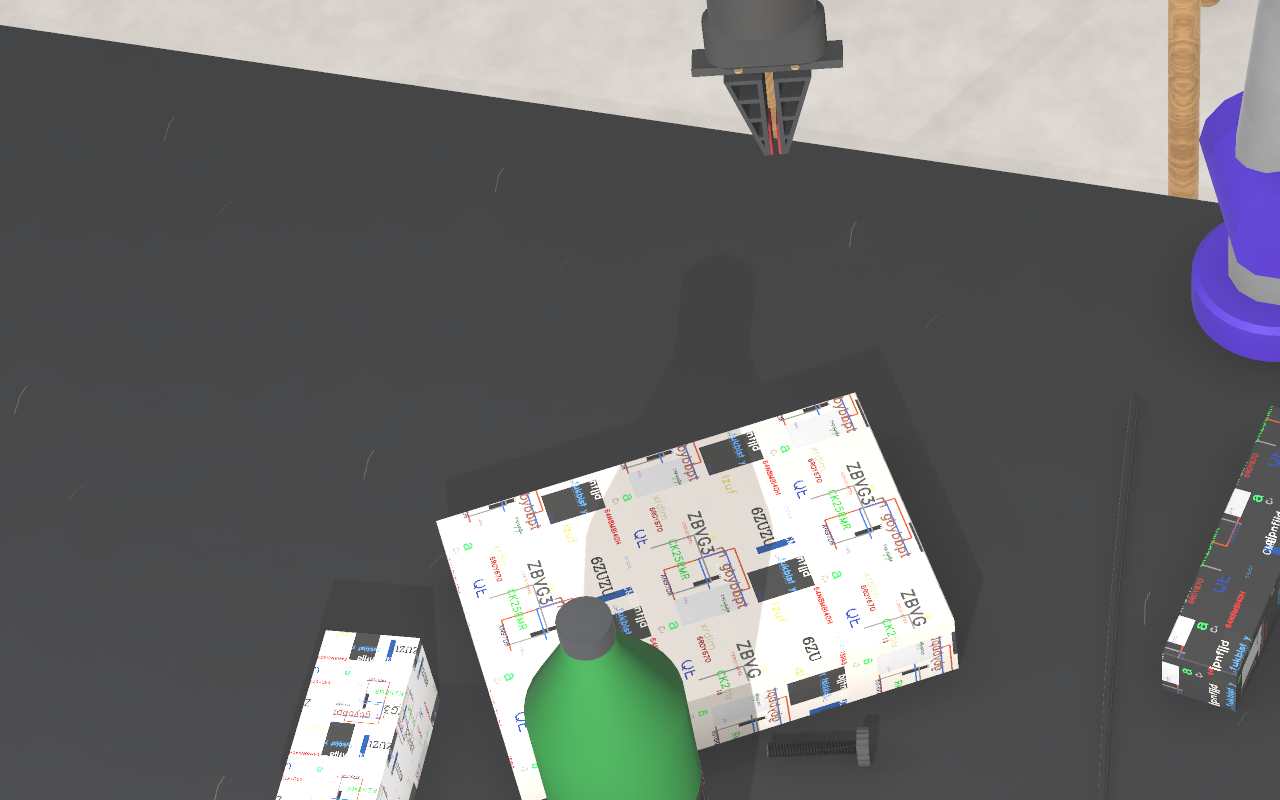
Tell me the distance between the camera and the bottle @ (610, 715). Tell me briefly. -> Maybe 1.66 meters.
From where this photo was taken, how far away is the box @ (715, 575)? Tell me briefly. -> 1.97 meters or so.
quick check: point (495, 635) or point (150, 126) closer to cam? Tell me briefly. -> Point (495, 635), I think.
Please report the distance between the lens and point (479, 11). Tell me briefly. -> Looks like 3.35 meters.
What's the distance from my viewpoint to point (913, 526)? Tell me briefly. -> It's 1.97 meters away.
